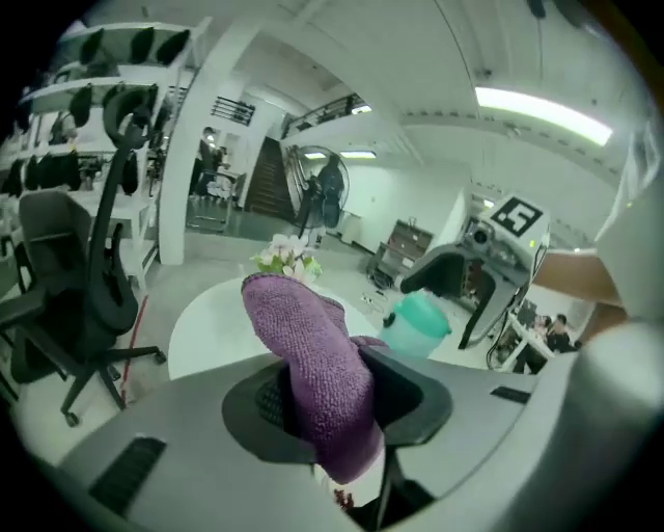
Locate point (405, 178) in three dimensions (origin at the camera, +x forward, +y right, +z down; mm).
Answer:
(3185, 1628, -2086)

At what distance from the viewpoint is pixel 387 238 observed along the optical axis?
3.53 meters

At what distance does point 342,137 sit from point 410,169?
1974 millimetres

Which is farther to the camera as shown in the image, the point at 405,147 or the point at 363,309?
the point at 405,147

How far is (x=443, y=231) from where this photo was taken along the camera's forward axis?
2711 mm

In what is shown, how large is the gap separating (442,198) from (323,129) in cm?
349.8

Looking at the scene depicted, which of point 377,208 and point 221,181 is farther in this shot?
point 377,208

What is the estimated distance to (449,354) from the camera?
167.9cm

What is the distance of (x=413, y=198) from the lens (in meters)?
3.09

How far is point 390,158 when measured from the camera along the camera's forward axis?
3399mm

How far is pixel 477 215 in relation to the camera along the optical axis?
3.62m

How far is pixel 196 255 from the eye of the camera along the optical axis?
4.686 ft

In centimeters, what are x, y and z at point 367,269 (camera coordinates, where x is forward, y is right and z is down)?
(353.7, 74.9, 4.0)

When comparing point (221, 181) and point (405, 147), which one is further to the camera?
point (405, 147)

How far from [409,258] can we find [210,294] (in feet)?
10.04

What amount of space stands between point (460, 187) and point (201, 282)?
428.3 centimetres

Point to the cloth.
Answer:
[307, 343]

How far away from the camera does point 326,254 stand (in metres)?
2.65
